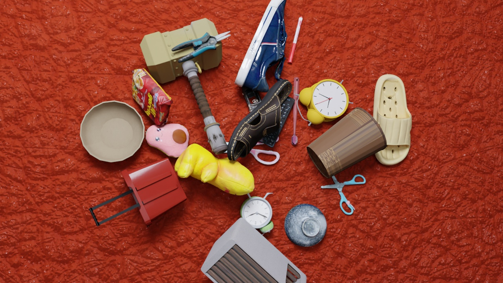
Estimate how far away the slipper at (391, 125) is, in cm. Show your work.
Edges: (391, 74), (391, 165)
Physical size across the line of sight ~ 25.3 cm
Apparent size = 165 - 74 = 91 px
Focal length ~ 360 px
Depth = focal length * physical size / apparent size = 360 * 25.3 / 91 = 100.1 cm
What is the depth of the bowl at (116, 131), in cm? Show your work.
Edges: (80, 131), (144, 131)
Physical size across the line of sight ~ 16.3 cm
Apparent size = 144 - 80 = 64 px
Depth = focal length * physical size / apparent size = 360 * 16.3 / 64 = 91.7 cm
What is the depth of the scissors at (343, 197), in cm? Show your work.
Edges: (323, 185), (350, 215)
Physical size across the line of sight ~ 11.1 cm
Apparent size = sqrt((350 - 323)**2 + (215 - 185)**2) = 40 px
Depth = focal length * physical size / apparent size = 360 * 11.1 / 40 = 99.9 cm
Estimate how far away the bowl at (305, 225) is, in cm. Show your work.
Edges: (305, 203), (305, 246)
Physical size across the line of sight ~ 11.3 cm
Apparent size = 246 - 203 = 43 px
Depth = focal length * physical size / apparent size = 360 * 11.3 / 43 = 94.6 cm
